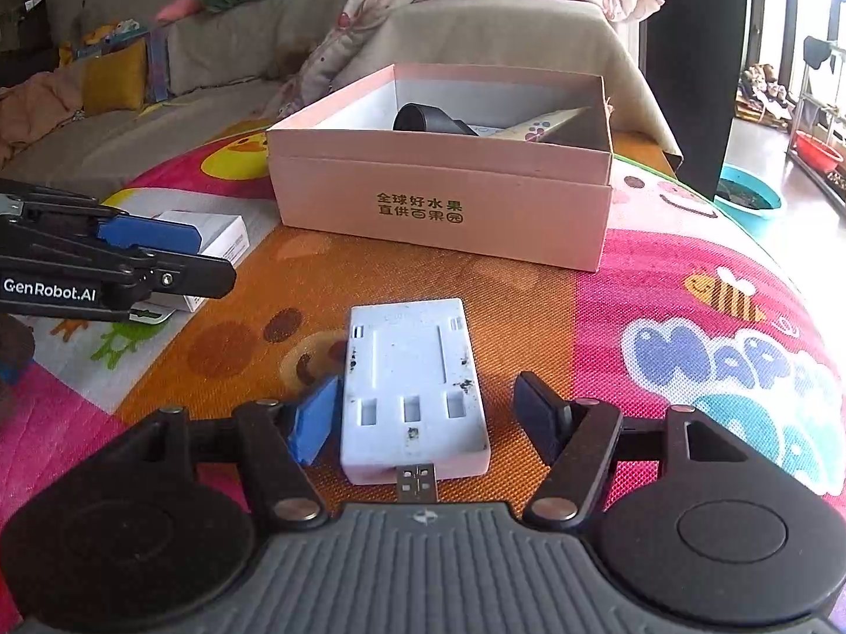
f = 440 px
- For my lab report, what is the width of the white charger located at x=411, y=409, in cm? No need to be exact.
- 5 cm
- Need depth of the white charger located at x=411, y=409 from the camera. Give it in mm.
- 144 mm
